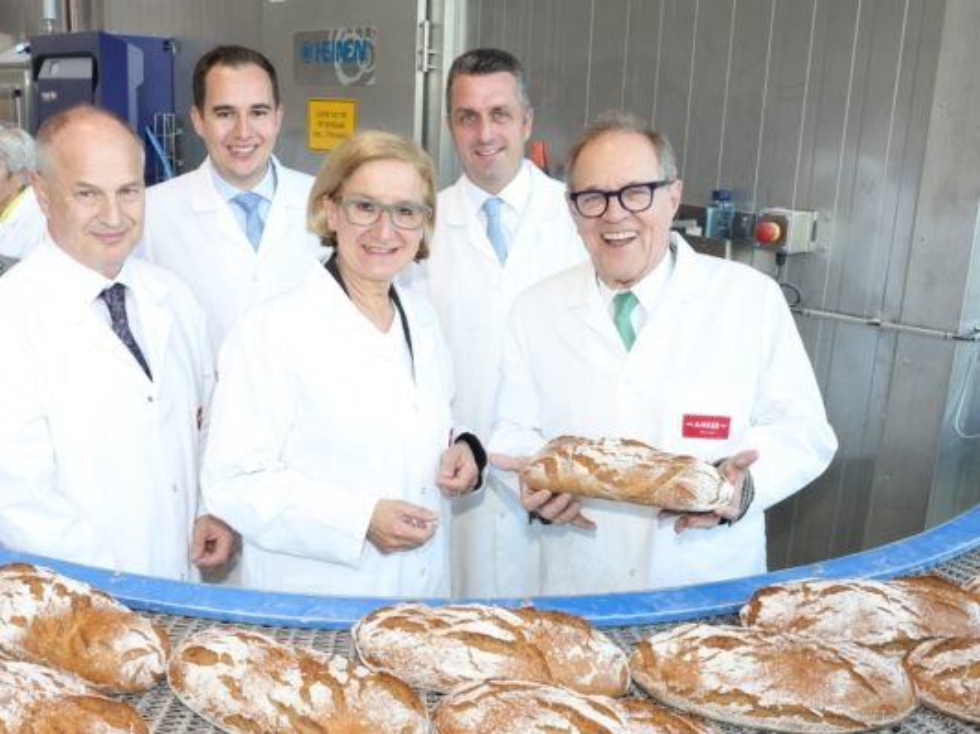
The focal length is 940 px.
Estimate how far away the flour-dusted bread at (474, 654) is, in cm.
100.3
